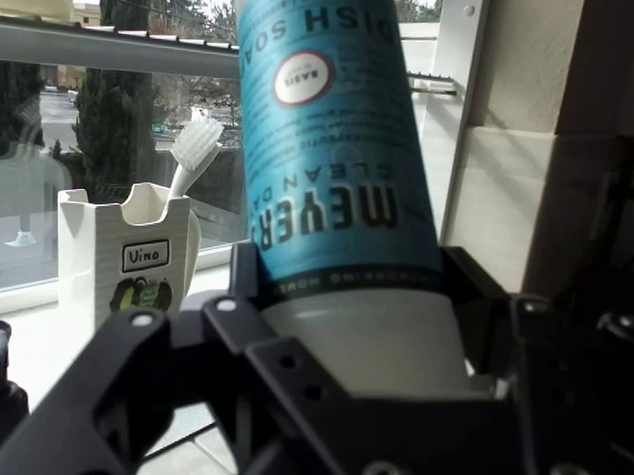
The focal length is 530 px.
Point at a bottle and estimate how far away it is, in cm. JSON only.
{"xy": [331, 141], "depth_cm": 14.7}
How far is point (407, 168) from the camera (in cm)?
15.0
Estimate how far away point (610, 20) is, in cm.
68.7
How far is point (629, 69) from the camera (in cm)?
79.8
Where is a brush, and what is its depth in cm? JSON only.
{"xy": [196, 149], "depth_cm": 55.9}
